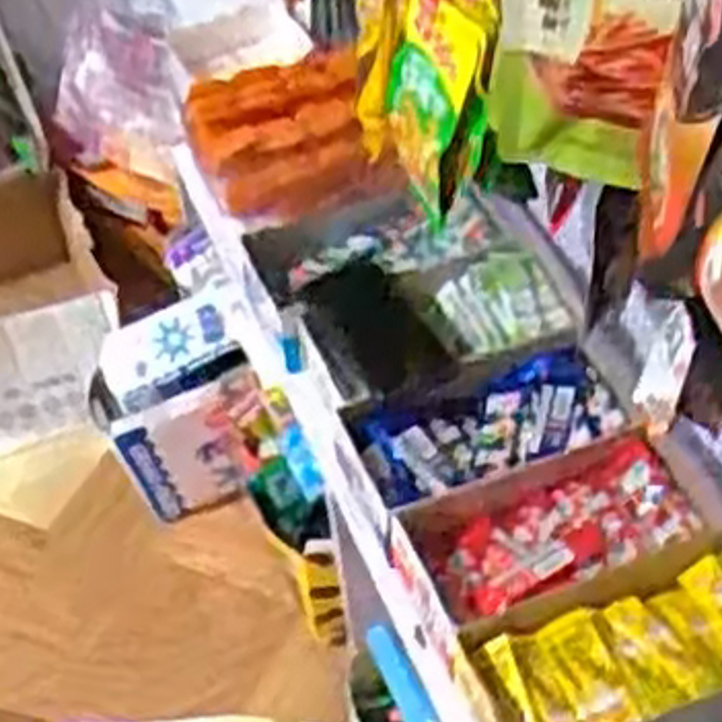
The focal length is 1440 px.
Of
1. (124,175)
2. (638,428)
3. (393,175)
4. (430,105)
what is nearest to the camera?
(430,105)

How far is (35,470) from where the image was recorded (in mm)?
1570

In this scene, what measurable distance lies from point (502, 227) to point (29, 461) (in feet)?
2.028

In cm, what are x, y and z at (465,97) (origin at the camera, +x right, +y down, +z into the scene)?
(6.6, -16.5, 91.4)

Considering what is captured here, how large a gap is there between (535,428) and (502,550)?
0.110 meters

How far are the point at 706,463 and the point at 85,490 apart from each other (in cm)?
70.9

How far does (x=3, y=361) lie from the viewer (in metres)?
1.600

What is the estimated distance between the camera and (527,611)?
1.033 meters

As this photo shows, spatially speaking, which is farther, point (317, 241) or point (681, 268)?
point (317, 241)

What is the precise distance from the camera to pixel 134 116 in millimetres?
1629

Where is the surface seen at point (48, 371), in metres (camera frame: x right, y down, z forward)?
(-0.336, 0.012, 1.590)

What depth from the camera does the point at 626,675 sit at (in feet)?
3.315

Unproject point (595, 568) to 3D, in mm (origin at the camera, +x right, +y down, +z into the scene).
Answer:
(174, 154, 1057)

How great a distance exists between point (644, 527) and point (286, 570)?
1.554ft

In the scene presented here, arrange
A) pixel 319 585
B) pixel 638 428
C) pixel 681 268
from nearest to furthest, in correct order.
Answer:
pixel 681 268, pixel 638 428, pixel 319 585

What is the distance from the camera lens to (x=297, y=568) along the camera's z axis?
1438mm

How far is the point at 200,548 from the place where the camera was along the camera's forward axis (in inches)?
59.07

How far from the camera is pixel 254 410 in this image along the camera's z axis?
141.5cm

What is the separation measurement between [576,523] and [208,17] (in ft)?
2.405

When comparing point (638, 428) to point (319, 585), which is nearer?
point (638, 428)

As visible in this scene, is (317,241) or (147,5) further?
(147,5)

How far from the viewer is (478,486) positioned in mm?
1121

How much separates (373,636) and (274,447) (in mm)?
280
